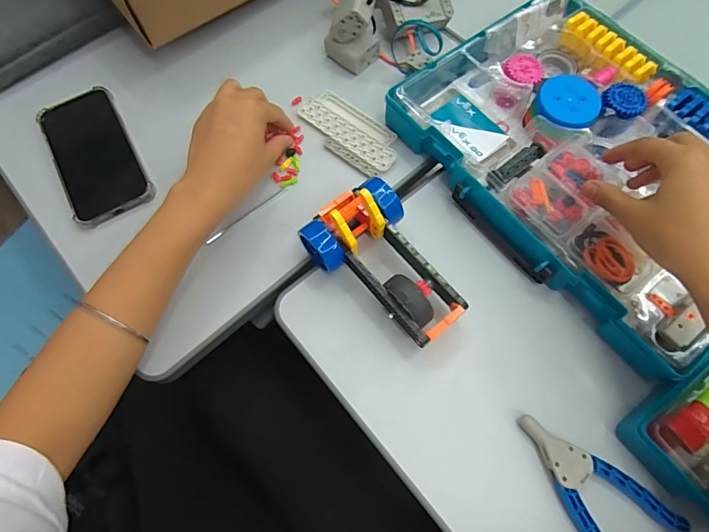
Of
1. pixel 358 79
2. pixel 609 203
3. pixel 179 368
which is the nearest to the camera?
pixel 609 203

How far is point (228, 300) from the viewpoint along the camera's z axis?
1.291 feet

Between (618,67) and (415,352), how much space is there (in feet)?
1.184

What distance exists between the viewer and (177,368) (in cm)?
37.3

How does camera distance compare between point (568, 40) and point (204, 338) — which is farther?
point (568, 40)

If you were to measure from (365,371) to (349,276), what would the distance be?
0.088 m

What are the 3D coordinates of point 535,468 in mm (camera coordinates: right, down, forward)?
(144, 161, 330)

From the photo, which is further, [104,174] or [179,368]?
[104,174]

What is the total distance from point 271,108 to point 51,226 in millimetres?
255

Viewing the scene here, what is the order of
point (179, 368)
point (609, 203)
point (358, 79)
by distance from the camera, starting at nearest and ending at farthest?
point (609, 203)
point (179, 368)
point (358, 79)

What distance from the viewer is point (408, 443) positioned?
0.347 metres

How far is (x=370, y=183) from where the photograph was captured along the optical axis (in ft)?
1.258

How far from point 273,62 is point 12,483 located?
0.458m

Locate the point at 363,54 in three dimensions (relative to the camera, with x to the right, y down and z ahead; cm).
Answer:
(1.0, -23.9, 46.7)

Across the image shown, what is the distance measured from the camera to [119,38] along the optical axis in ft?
1.685

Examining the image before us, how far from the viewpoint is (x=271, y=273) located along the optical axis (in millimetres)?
404

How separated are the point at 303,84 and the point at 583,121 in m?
0.303

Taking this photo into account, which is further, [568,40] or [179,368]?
[568,40]

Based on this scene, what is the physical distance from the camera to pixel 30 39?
0.476 m

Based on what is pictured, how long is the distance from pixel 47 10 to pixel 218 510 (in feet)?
1.950

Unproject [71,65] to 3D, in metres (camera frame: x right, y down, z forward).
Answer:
(-0.338, -0.239, 0.495)

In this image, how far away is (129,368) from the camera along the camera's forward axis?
0.331 meters

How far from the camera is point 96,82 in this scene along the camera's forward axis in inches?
19.13
